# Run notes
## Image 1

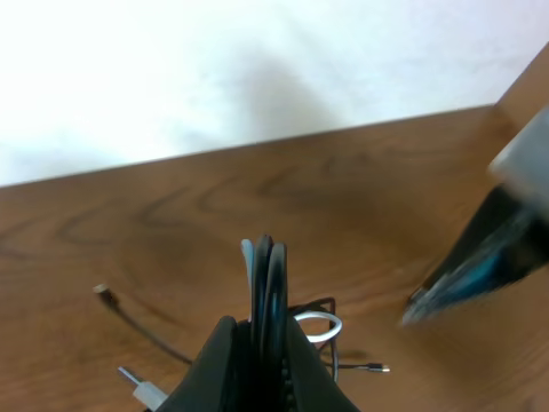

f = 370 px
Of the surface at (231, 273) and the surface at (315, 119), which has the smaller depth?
surface at (231, 273)
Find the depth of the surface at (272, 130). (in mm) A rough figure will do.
683
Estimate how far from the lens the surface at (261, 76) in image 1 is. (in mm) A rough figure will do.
564
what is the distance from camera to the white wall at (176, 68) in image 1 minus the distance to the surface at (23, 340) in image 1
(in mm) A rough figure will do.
71
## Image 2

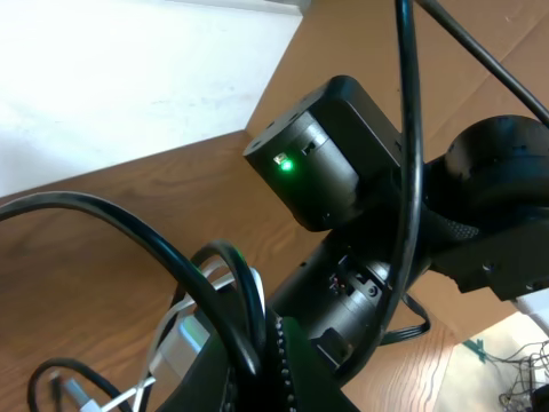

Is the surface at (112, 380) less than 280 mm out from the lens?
nope
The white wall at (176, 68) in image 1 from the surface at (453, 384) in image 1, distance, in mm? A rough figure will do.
570
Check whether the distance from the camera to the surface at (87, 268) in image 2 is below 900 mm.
yep
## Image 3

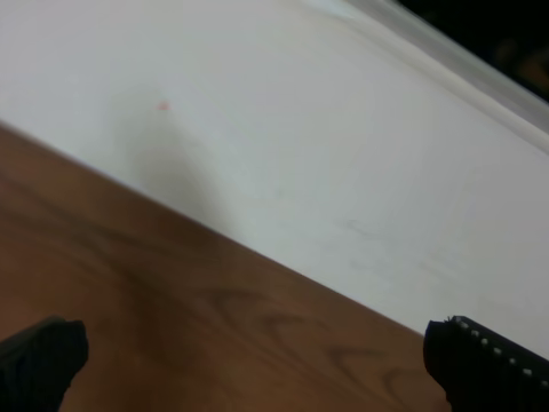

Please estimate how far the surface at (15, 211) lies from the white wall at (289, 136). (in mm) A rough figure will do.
355
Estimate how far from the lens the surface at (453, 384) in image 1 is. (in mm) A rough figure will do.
512
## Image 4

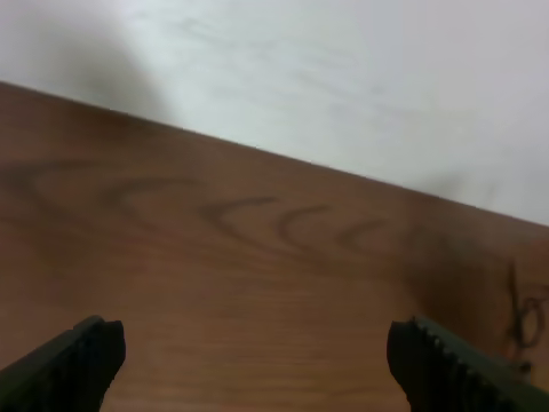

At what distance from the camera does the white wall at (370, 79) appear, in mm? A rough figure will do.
386
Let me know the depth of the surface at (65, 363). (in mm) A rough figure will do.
72
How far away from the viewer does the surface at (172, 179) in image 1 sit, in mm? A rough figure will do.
600
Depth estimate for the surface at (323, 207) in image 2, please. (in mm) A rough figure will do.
198
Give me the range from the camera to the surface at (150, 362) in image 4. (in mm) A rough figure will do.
341
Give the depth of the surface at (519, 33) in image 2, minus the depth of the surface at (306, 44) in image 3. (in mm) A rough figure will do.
324
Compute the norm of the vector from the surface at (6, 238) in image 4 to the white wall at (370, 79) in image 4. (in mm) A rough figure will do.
377
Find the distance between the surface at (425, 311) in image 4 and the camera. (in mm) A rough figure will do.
560
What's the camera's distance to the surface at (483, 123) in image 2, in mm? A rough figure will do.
211
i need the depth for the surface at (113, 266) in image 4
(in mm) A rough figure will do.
353
